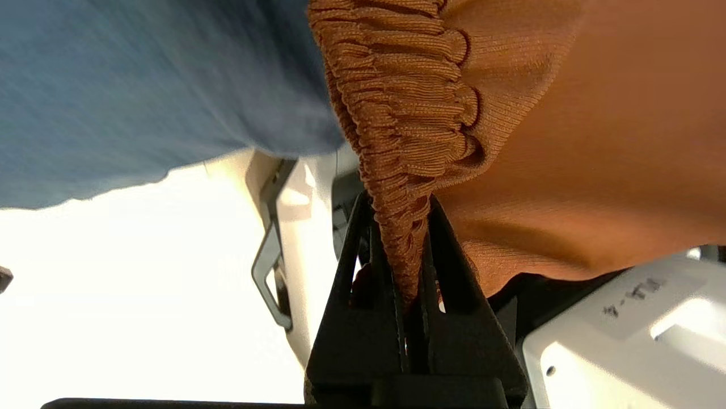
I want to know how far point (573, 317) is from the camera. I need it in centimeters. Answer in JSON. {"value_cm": 29.7}
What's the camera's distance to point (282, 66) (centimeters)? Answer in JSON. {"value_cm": 16.4}
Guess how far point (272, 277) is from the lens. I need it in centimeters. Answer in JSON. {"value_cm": 62.0}
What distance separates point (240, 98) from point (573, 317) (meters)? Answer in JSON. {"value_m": 0.294}
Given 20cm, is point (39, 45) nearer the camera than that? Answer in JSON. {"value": true}
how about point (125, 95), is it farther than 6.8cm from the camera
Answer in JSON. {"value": true}
